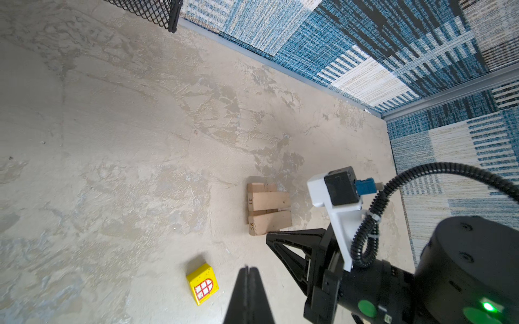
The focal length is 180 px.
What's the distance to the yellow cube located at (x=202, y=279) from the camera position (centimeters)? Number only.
21.9
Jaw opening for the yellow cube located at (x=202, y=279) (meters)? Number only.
0.029
